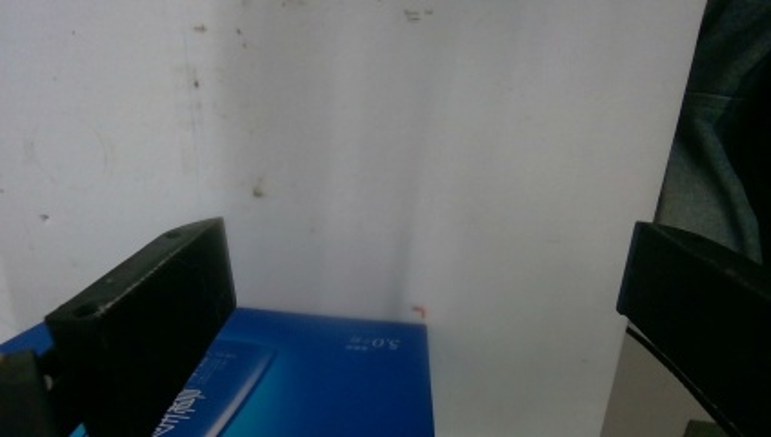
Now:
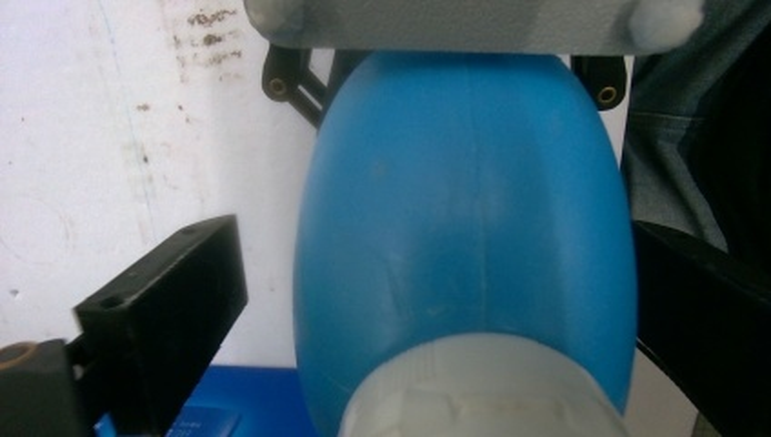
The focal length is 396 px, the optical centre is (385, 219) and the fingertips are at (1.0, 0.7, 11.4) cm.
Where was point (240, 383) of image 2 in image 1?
[274, 324]
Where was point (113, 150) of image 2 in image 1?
[163, 72]
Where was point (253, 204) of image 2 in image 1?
[302, 139]
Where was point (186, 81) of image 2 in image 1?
[247, 3]
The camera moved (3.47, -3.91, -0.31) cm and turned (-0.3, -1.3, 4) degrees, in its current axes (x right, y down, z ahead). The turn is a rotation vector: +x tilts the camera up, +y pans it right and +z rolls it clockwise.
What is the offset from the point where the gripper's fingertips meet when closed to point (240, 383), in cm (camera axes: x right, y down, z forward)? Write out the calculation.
Same point in image 1: (274, 324)
Lens distortion: small
Without the rotation = (274, 324) rotated by (0.3, 1.3, -4) degrees = (291, 328)
Parallax in y = 328 - 383 = -55 px
Pixels from centre = 328 - 219 = 109 px
Depth = (focal length × move down - pixels from centre × move ahead) / parallax = (396 × (-3.91) - 109 × (-0.31)) / (-55) = (-1548.36 - (-33.79)) / (-55) = -1514.57 / (-55) = 27.5 cm
Right of the camera = (x - centre x) × depth / focal length = (240 - 385) × 27.5 / 396 = -10.1 cm
Down from the camera = (y - centre y) × depth / focal length = (383 - 219) × 27.5 / 396 = 11.4 cm
Offset = (right, down, depth) - fingertips = (-10.1, 11.4, 27.5) - (1.0, 0.7, 11.4) = (-11.1, 10.7, 16.1) cm
Would the fingertips close on that exact spot? no
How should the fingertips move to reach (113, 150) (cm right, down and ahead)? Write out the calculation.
Same point in image 1: (163, 72)
Lens distortion: small
Without the rotation = (163, 72) rotated by (0.3, 1.3, -4) degrees = (165, 87)
Parallax in y = 87 - 150 = -63 px
Pixels from centre = 87 - 219 = -132 px
Depth = (focal length × move down - pixels from centre × move ahead) / parallax = (396 × (-3.91) - (-132) × (-0.31)) / (-63) = (-1548.36 - 40.92) / (-63) = -1589.28 / (-63) = 25.2 cm
Right of the camera ≈ -17.5 cm
Down from the camera ≈ -4.4 cm
Offset = (right, down, depth) - fingertips = (-17.5, -4.4, 25.2) - (1.0, 0.7, 11.4) = (-18.5, -5.1, 13.8) cm
Would the fingertips close on that exact spot? no
